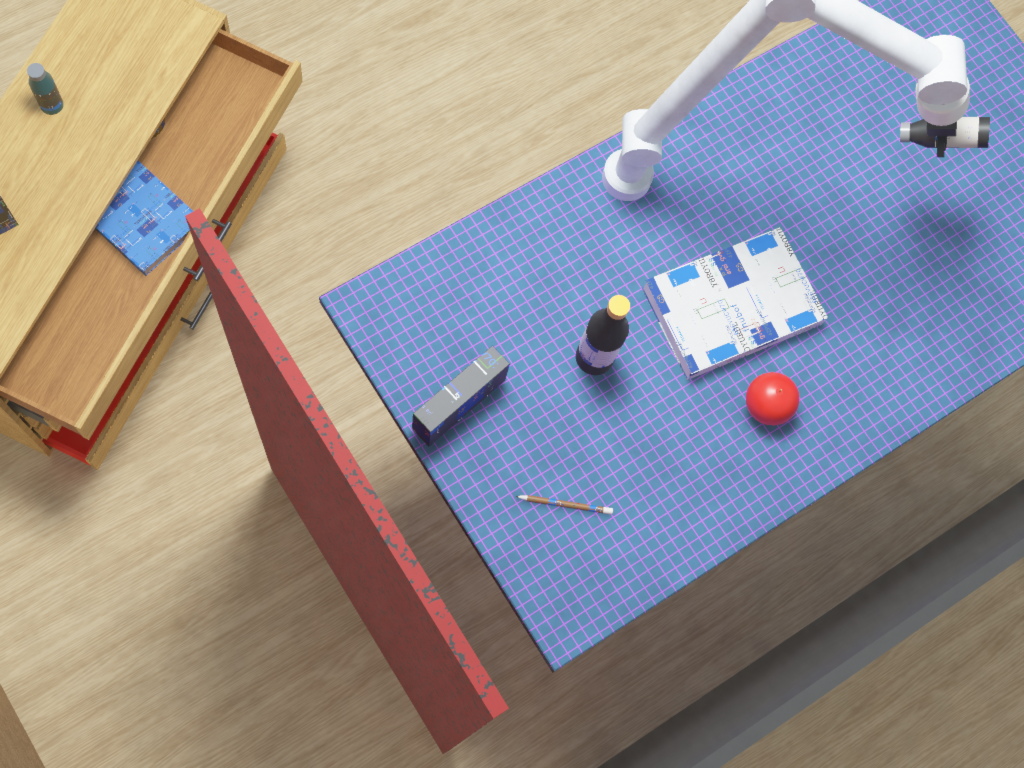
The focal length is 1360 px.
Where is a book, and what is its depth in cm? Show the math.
Pixel: (733, 303)
Edges: (663, 331), (804, 273)
Apparent size = √((804 − 663)² + (331 − 273)²) = 152 px
True size ≈ 24.8 cm
Depth = focal length × true size ÷ apparent size = 1360 × 24.8 ÷ 152 = 221.9 cm
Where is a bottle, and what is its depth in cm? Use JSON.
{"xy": [964, 137], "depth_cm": 197.3}
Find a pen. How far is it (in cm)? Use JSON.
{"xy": [567, 504], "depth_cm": 201.8}
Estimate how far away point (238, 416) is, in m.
2.888
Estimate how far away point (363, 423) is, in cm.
290.8
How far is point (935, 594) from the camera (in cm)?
191.1
